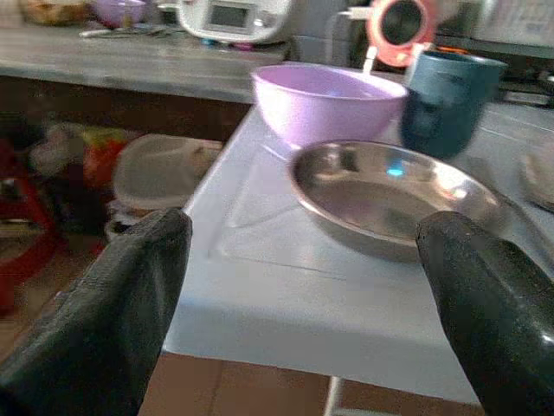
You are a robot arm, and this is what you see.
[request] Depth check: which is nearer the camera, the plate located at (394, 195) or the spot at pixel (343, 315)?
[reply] the spot at pixel (343, 315)
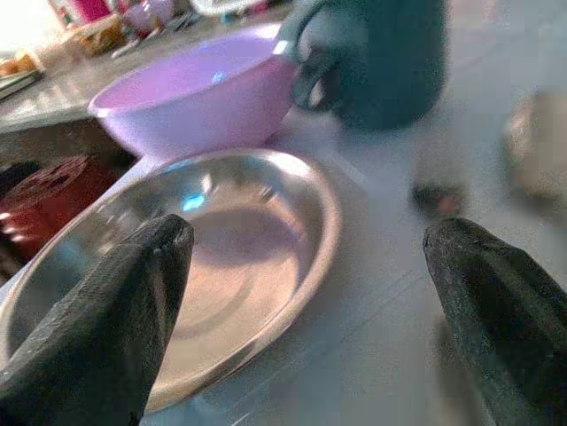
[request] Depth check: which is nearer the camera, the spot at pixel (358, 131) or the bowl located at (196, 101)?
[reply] the bowl located at (196, 101)
